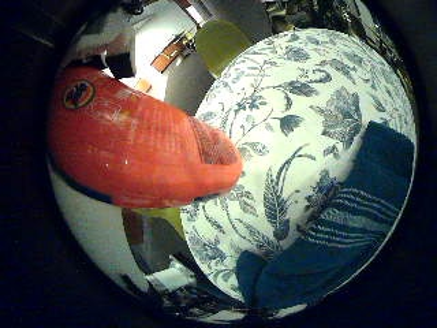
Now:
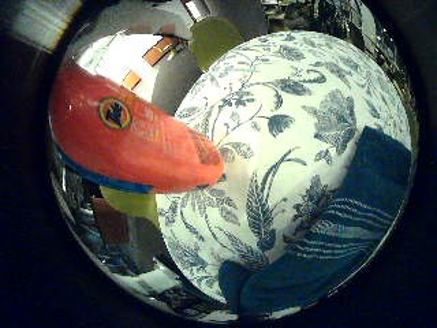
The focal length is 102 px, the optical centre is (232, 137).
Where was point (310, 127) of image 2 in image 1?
[318, 125]
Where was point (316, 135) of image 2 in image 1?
[323, 132]
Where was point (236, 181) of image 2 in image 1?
[254, 176]
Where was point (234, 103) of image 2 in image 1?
[248, 106]
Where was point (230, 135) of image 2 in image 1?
[246, 136]
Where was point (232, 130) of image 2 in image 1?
[248, 131]
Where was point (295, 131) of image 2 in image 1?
[305, 130]
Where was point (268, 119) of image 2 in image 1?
[279, 120]
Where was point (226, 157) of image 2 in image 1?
[243, 156]
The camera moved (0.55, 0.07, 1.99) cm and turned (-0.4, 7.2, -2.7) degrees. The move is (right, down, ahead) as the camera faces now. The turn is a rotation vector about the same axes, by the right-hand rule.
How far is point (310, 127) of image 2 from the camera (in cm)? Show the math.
Match in image 1: (318, 125)
Lens distortion: too large to triangulate
Depth by eye ≈ 11.8 cm
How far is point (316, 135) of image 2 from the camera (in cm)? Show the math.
Match in image 1: (323, 132)
Lens distortion: too large to triangulate
Depth by eye ≈ 11.2 cm
